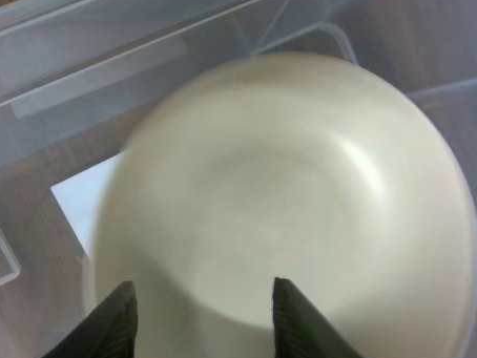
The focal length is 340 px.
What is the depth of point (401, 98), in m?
0.177
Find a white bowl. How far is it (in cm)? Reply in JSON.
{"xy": [289, 177], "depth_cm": 22.5}
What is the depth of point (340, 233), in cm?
22.8
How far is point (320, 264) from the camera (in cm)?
22.8
